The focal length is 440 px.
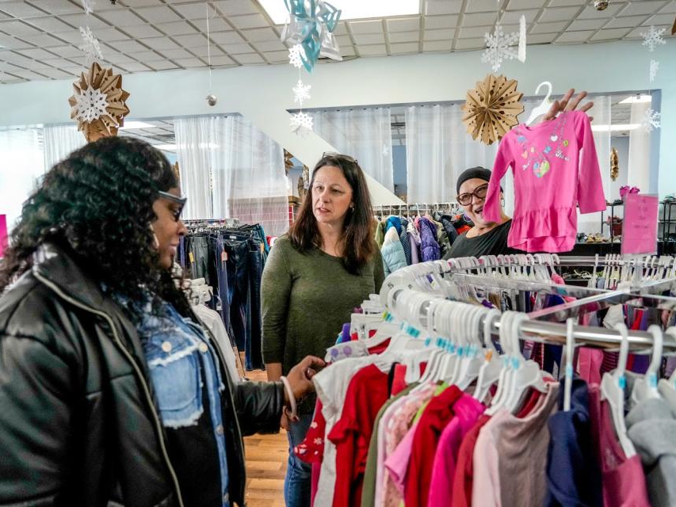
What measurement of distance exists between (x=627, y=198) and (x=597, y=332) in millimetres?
666

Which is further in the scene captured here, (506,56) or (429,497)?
(506,56)

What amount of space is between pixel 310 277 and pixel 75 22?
14.6ft

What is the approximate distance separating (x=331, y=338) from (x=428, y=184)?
14.5 feet

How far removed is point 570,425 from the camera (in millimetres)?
685

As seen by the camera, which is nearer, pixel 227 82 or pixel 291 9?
pixel 291 9

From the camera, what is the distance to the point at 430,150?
5.78m

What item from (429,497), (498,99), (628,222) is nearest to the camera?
(429,497)

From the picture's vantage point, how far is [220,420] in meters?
1.01

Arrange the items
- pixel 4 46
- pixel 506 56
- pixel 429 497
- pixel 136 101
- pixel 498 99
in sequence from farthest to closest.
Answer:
1. pixel 136 101
2. pixel 4 46
3. pixel 506 56
4. pixel 498 99
5. pixel 429 497

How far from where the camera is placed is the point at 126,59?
5493 mm

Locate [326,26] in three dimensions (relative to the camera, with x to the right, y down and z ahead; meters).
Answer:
(-0.07, -1.44, 2.81)

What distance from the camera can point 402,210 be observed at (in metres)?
5.40

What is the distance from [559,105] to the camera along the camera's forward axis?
223 centimetres

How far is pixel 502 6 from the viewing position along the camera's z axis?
426 cm

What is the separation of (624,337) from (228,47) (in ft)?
17.9

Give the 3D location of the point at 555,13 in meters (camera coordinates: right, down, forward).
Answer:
(2.19, -2.41, 4.42)

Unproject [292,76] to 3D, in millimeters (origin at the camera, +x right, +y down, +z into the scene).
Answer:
(-603, -2326, 5804)

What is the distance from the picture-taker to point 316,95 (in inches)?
224

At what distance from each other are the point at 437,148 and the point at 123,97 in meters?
3.80

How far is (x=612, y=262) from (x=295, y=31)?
2.12 m

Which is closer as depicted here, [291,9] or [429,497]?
[429,497]

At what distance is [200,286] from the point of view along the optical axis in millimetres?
2568
